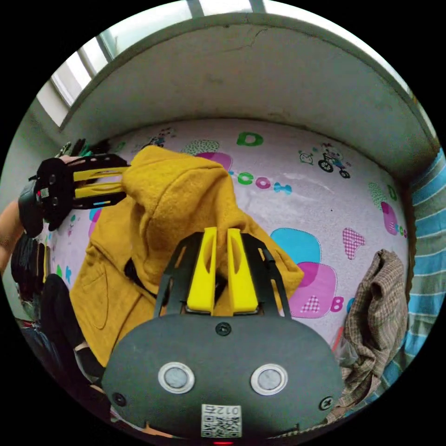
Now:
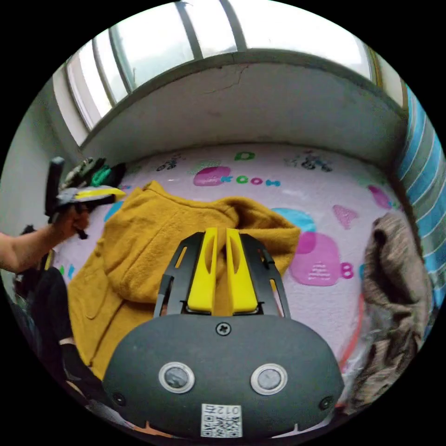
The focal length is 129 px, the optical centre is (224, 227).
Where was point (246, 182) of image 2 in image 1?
[250, 183]
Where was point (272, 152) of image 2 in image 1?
[284, 139]
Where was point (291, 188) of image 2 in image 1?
[302, 198]
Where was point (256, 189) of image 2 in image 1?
[261, 196]
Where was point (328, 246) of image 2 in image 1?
[326, 279]
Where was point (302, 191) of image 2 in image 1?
[315, 204]
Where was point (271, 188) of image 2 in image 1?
[280, 196]
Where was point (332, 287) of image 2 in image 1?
[319, 319]
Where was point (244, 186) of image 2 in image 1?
[247, 188]
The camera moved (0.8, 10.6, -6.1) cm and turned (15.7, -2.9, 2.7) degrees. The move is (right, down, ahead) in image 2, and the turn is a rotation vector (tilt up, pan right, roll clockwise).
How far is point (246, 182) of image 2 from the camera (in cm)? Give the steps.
In image 1: (250, 183)
Lens distortion: small
With the camera's turn undone = (250, 183) rotated by (-15.7, 2.9, -2.7) degrees = (254, 218)
Shift in y = 218 - 182 = 36 px
Pixels from centre = 218 - 227 = -9 px
Depth = (focal length * move down - pixels from centre * move ahead) / shift = (129 * 10.6 - (-9) * (-6.1)) / 36 = (1367.4 - 54.9) / 36 = 1312.5 / 36 = 36.5 cm
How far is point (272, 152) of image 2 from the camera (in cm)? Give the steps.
In image 1: (284, 139)
Lens distortion: too large to triangulate
Depth by eye ≈ 44.8 cm
